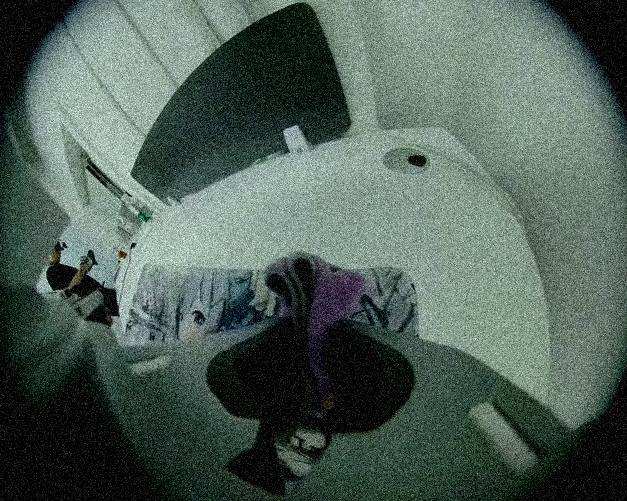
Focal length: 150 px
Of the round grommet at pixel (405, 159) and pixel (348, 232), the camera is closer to pixel (348, 232).
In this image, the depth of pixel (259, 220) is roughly 8.5 in.
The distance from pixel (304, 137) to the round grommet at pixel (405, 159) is 7.5 in.
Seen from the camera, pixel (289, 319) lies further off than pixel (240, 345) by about 1.5 in.
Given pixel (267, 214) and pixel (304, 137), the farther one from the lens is pixel (304, 137).
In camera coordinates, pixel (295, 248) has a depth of 6.6 in.
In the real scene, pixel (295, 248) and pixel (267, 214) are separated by 3.3 in, point to point.
